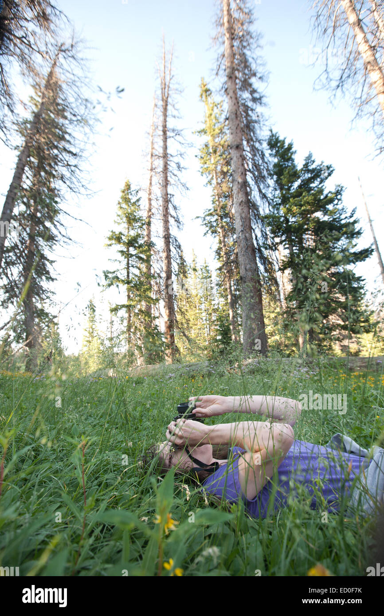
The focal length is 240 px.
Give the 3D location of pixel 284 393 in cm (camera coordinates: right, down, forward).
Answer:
(91, 84, 238)

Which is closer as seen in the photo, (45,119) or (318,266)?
(318,266)

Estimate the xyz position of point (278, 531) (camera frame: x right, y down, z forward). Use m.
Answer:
(0.33, 0.85, 0.92)

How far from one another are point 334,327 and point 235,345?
4.39 meters

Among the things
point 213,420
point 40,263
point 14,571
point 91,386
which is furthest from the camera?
point 40,263

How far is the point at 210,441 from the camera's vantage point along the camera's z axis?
1.50 m

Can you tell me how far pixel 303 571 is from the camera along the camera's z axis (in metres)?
0.71

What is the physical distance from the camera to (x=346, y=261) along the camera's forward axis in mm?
1636

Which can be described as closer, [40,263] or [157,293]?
[40,263]

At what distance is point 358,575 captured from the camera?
0.69 m

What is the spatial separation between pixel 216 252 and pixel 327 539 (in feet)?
46.5

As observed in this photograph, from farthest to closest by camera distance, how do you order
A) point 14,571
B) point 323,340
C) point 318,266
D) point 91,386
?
point 91,386
point 323,340
point 318,266
point 14,571

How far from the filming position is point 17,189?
20.0 ft

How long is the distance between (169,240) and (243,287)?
17.7 feet

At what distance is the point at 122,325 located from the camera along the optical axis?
277 cm

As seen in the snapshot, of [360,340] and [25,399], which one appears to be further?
[25,399]

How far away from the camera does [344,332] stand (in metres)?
6.25

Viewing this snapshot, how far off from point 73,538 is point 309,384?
2.38m

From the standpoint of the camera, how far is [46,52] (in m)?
5.11

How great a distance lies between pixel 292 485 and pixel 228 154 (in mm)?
10584

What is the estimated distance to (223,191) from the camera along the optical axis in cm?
960

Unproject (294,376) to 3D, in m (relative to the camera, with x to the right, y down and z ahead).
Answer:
(0.94, 0.63, 2.25)

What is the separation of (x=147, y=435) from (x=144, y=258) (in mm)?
10463
